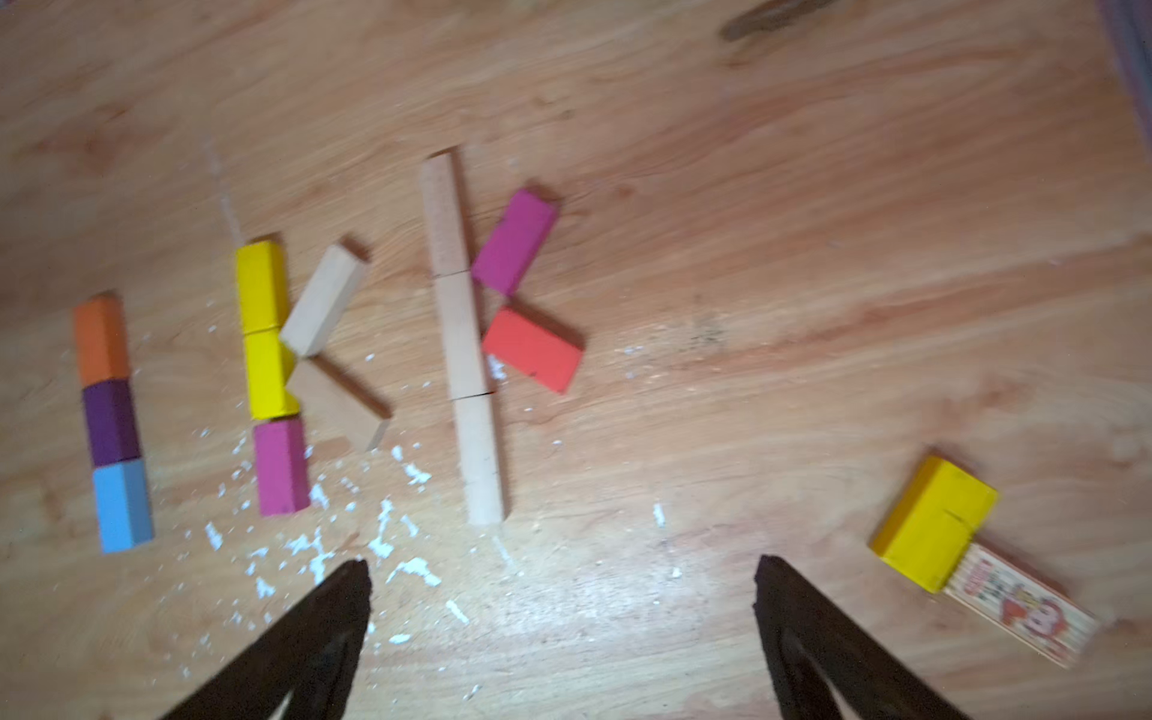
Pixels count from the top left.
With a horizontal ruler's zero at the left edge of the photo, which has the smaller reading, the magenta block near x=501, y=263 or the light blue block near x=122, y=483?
The light blue block

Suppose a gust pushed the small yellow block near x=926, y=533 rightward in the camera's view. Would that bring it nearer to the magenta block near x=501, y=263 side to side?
No

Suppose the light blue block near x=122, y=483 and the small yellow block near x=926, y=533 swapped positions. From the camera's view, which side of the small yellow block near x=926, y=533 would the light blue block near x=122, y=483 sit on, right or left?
Right

